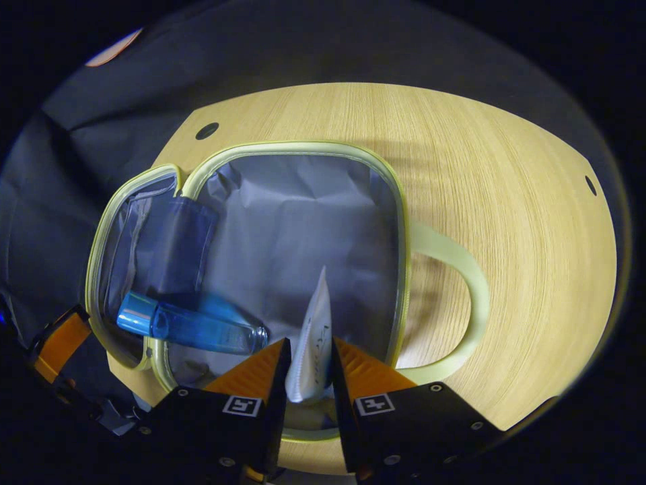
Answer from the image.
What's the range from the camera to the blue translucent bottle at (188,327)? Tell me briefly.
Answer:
About 152 mm from the camera.
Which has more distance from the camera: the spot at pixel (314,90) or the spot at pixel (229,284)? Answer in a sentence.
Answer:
That would be the spot at pixel (314,90).
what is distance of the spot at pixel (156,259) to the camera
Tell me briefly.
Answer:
About 175 mm from the camera.
